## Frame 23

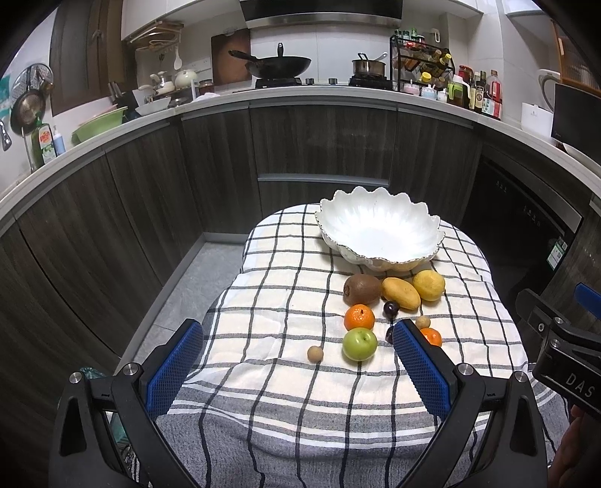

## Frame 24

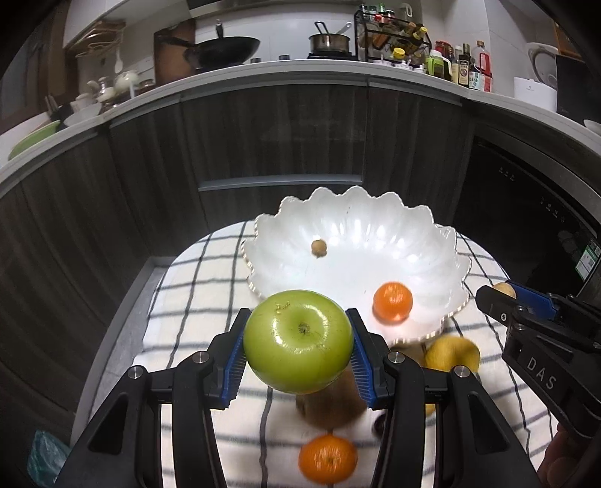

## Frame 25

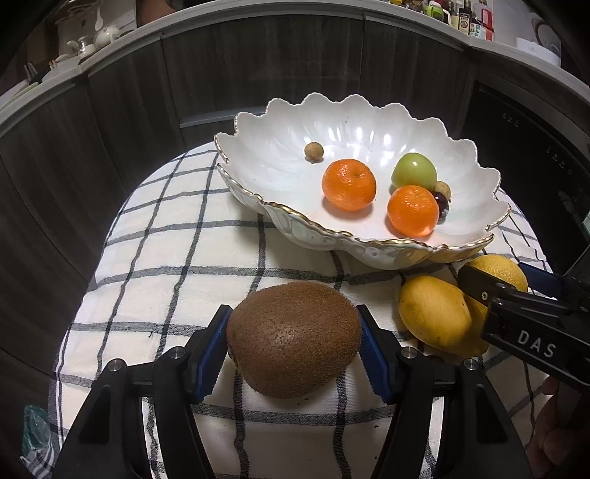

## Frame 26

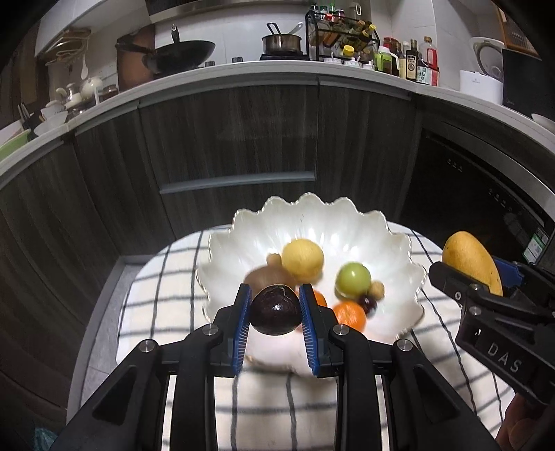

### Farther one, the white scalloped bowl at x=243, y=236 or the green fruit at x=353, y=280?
The white scalloped bowl, by depth.

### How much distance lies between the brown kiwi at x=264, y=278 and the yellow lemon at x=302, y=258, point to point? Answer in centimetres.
My estimate is 5.7 centimeters.

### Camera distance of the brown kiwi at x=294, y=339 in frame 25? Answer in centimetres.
About 8.1 centimeters.

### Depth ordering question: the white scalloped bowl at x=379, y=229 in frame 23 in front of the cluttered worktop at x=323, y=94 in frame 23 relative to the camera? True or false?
true

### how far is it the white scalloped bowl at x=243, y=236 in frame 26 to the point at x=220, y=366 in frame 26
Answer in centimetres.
The distance is about 26.8 centimeters.

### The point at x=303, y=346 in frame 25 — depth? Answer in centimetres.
Roughly 8.0 centimeters from the viewpoint.

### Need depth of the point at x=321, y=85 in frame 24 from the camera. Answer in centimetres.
54.8 centimeters or so.

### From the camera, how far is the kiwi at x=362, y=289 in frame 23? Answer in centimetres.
About 35.4 centimeters from the camera.

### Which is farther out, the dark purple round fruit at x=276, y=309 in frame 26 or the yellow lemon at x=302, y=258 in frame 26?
That would be the yellow lemon.

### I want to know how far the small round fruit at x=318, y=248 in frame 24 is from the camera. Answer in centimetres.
The camera is 33.6 centimeters from the small round fruit at x=318, y=248 in frame 24.

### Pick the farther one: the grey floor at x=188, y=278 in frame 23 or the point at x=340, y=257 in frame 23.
The grey floor at x=188, y=278 in frame 23 lies farther out.

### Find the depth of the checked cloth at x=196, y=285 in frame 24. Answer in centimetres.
31.4 centimeters from the camera.

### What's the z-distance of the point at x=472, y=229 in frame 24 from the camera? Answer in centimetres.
It's 66.0 centimeters away.

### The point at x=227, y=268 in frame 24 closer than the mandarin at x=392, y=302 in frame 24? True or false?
false

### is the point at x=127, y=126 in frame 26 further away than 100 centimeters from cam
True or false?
false

